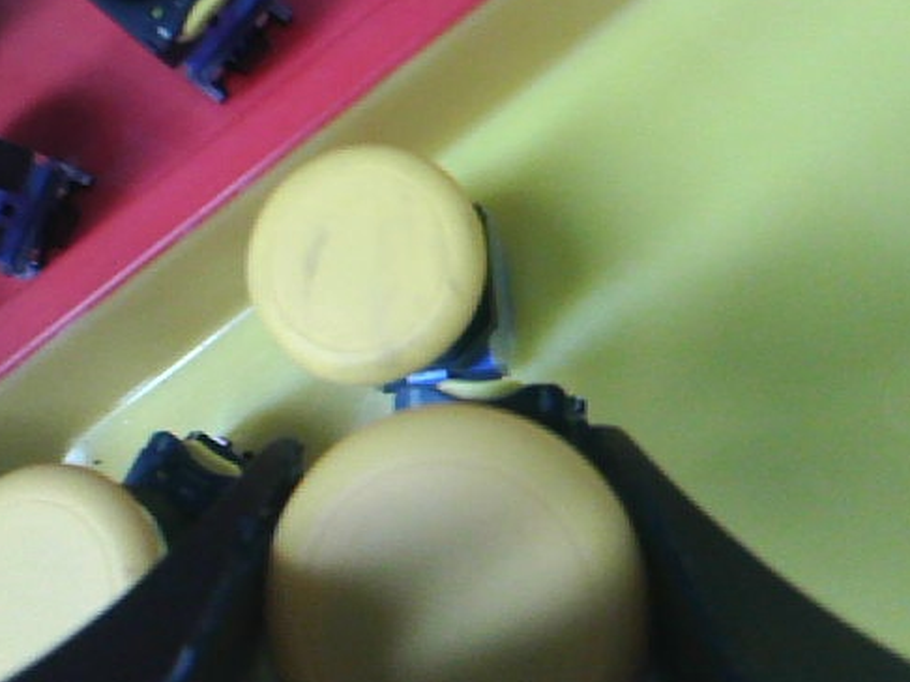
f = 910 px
(1) narrower than 20 mm, the yellow button at [369, 255]?
(a) No (b) Yes
Solution: (a) No
(2) Depth to the yellow tray, please.
(a) 415 mm (b) 1651 mm (c) 828 mm (d) 208 mm
Solution: (d) 208 mm
(3) Quick one: depth of the yellow button at [369, 255]?
(a) 85 mm (b) 142 mm
Solution: (b) 142 mm
